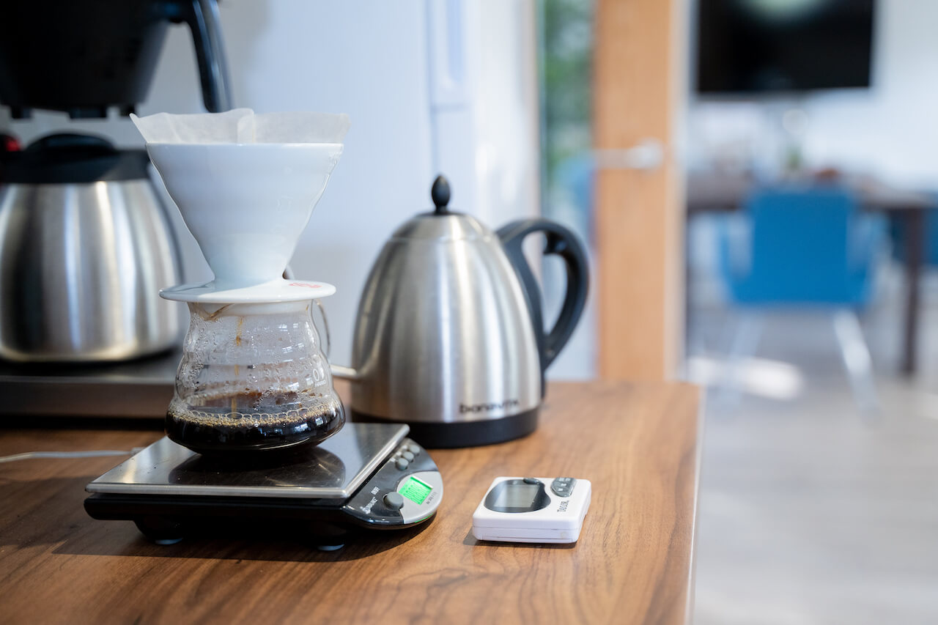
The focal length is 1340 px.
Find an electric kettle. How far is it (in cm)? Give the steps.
Pixel: (459, 328)
Edges: (405, 422), (525, 220)
Size in pixels = sqrt((525 - 405)^2 + (422 - 220)^2) = 235 px
Real size ≈ 16.9 cm
Depth = focal length * real size / size in pixels = 1340 * 16.9 / 235 = 96.4 cm
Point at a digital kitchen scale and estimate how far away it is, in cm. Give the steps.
Pixel: (278, 488)
Edges: (84, 502), (442, 482)
Size in pixels = sqrt((442 - 84)^2 + (502 - 482)^2) = 359 px
Real size ≈ 21.2 cm
Depth = focal length * real size / size in pixels = 1340 * 21.2 / 359 = 79.1 cm
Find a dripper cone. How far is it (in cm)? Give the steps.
Pixel: (245, 182)
Edges: (130, 116), (311, 212)
Size in pixels = sqrt((311 - 130)^2 + (212 - 116)^2) = 205 px
Real size ≈ 11.9 cm
Depth = focal length * real size / size in pixels = 1340 * 11.9 / 205 = 77.8 cm
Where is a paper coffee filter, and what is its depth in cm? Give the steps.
Pixel: (243, 127)
Edges: (136, 126), (348, 127)
Size in pixels = sqrt((348 - 136)^2 + (127 - 126)^2) = 212 px
Real size ≈ 12.4 cm
Depth = focal length * real size / size in pixels = 1340 * 12.4 / 212 = 78.4 cm
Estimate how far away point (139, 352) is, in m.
1.05
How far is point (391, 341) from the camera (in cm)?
95.8
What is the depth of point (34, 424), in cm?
105.0
